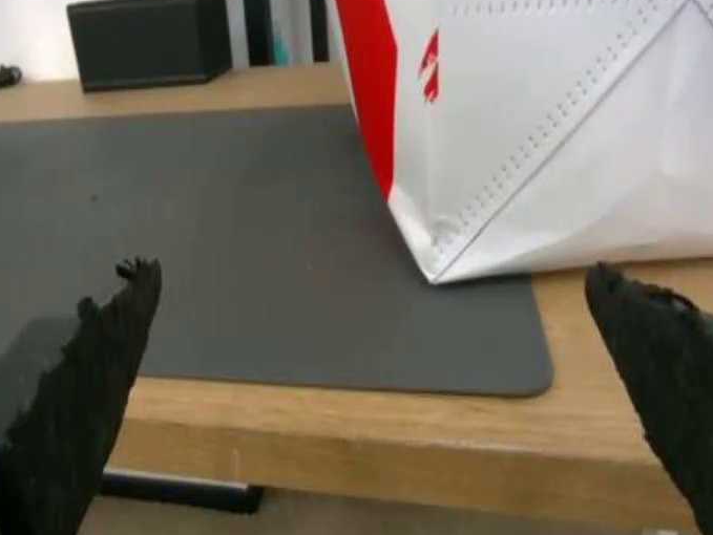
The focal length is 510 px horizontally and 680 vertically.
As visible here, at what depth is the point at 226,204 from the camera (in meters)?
0.36

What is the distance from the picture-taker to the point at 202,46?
736mm

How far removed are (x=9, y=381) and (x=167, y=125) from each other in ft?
1.67

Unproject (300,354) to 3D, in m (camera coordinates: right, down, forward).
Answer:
(-0.024, 0.028, 0.218)

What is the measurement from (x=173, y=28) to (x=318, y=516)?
86.9 cm

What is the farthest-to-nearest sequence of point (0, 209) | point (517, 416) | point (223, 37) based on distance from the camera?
point (223, 37), point (0, 209), point (517, 416)

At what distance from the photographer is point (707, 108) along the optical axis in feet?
0.76

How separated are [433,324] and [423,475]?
0.06m

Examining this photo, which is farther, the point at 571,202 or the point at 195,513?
the point at 195,513

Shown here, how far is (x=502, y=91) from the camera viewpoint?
22.8cm

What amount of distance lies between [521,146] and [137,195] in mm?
289

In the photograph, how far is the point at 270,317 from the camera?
0.24 metres

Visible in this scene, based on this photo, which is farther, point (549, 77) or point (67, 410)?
point (549, 77)

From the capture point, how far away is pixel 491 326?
0.22m

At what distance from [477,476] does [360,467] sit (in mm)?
41

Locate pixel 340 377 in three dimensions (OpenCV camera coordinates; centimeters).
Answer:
(-0.7, 3.3, 20.4)

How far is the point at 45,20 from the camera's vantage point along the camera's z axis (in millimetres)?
870

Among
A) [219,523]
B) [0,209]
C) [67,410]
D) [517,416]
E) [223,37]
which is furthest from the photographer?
[219,523]

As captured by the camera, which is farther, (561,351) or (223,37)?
(223,37)

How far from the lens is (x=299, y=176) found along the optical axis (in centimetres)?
38.8

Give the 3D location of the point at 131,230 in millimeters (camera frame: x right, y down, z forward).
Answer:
(-153, -19, 338)

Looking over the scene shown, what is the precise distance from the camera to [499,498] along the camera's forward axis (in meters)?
0.18
